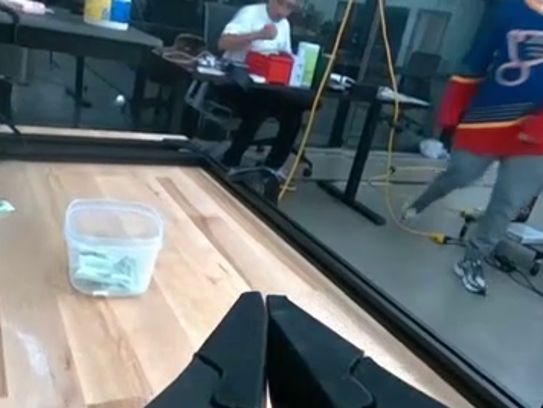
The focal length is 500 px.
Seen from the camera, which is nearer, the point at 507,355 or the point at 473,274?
the point at 507,355

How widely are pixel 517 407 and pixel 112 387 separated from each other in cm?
29.3

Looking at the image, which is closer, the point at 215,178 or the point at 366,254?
the point at 215,178

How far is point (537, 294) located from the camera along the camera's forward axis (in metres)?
2.835

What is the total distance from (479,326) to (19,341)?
2.360 m

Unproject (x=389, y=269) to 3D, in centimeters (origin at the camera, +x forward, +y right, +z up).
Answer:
(270.2, 62.1, -35.3)

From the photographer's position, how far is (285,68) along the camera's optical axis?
2620 millimetres

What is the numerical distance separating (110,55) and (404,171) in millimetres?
3562

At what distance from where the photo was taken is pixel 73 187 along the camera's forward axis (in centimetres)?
60.8

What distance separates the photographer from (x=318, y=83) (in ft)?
9.033

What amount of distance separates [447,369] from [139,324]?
0.831 ft

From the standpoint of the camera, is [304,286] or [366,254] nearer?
[304,286]

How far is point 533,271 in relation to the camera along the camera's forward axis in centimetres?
307.9

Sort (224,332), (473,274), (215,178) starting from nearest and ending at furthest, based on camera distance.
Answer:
(224,332) → (215,178) → (473,274)

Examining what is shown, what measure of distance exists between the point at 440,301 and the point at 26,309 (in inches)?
93.96

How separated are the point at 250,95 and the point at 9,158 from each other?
2120mm

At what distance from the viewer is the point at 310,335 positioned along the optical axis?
0.082m

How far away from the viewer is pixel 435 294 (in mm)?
2549

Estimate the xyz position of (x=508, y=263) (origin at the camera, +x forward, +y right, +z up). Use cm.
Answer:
(312.4, 142.3, -36.5)

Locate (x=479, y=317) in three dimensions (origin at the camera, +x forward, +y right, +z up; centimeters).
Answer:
(242.6, 97.9, -53.9)

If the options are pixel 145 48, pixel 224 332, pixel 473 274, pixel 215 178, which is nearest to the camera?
pixel 224 332

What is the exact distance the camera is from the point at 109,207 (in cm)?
44.0

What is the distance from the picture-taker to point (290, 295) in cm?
47.5
